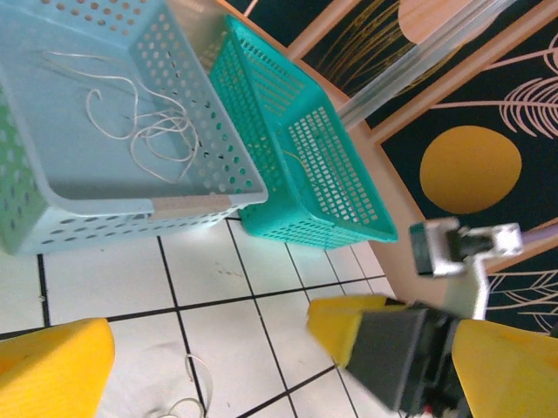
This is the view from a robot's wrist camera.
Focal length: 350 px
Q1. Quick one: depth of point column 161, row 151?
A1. 38.8 centimeters

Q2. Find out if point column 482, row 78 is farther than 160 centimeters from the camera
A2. no

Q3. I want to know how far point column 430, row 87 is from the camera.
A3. 73.7 centimeters

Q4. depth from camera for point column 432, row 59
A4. 72.4 centimeters

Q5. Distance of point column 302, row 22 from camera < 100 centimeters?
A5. yes

